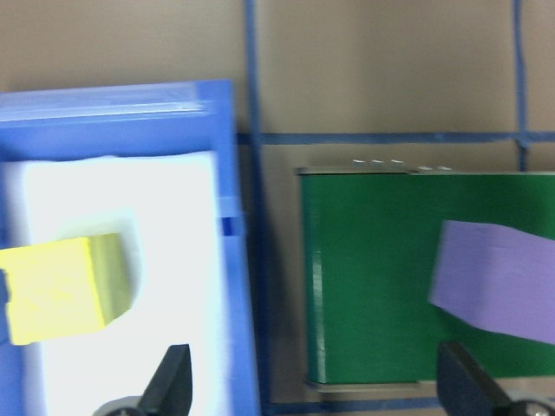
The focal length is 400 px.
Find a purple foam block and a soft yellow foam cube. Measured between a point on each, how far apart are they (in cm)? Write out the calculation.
Purple foam block: at (494, 279), depth ≈ 25.1 cm
Soft yellow foam cube: at (68, 285), depth ≈ 26.6 cm
Difference across the image ≈ 27.5 cm
Depth difference = 26.6 − 25.1 = 1.5 cm
Distance = √(difference across the image² + depth difference²) = √(27.5² + 1.5²) = 27.5 cm
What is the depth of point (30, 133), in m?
0.293
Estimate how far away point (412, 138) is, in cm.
35.1
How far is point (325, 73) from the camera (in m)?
0.347
